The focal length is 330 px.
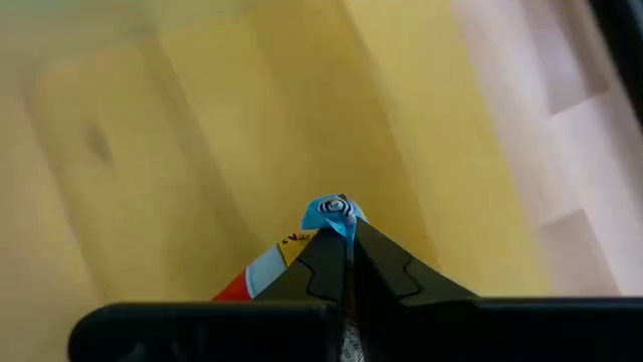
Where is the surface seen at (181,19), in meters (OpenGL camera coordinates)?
(-0.071, 0.082, -0.167)

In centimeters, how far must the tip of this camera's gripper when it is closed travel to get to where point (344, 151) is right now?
7.1

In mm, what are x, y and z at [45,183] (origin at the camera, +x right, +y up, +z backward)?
(-134, -2, -159)

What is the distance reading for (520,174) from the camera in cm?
18.1

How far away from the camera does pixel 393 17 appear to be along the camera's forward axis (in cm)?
17.6

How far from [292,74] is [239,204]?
73mm

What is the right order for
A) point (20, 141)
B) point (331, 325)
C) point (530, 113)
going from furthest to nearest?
point (530, 113) → point (20, 141) → point (331, 325)

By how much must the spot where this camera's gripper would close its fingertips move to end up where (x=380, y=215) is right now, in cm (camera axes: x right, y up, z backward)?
(2.2, -0.1, -6.4)

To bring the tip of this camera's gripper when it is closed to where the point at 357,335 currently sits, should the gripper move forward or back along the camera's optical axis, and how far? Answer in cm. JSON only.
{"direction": "back", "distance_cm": 2.0}

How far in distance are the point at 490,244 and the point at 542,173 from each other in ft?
0.17

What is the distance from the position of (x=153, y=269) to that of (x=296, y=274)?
124 millimetres

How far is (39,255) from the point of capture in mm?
158

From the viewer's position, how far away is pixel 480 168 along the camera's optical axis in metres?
0.18

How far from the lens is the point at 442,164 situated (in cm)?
17.7

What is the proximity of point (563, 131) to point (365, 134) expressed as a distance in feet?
0.38

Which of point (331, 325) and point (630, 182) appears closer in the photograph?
point (331, 325)

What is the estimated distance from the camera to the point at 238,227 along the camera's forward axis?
166mm

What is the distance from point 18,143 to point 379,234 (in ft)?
0.59

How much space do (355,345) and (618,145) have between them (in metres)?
0.20

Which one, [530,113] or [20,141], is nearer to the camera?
[20,141]

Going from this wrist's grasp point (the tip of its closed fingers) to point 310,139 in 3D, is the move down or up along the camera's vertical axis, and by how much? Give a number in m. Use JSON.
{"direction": "up", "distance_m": 0.039}

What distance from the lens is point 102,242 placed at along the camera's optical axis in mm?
160

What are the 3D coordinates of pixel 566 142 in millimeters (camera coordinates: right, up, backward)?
(141, 21, -185)

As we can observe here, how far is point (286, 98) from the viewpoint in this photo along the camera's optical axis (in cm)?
17.0

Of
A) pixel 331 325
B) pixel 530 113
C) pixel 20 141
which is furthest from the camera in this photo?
pixel 530 113

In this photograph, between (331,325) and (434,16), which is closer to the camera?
(331,325)

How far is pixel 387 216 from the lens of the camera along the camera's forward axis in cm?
17.3
